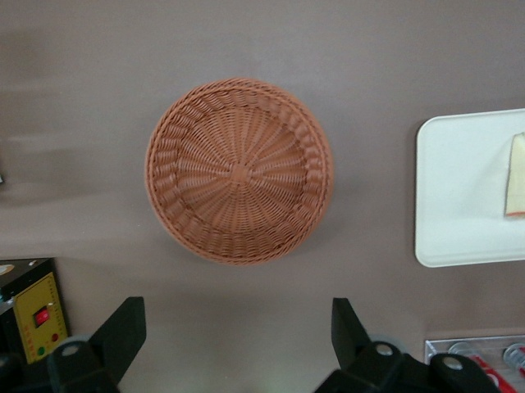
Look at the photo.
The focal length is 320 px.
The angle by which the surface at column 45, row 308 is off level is 89 deg.
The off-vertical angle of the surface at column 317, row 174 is 28 deg.
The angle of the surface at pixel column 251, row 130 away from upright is 87 deg.
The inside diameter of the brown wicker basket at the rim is 27.3 centimetres.
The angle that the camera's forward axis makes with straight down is 12 deg.
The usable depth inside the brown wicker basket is 4.6 centimetres.
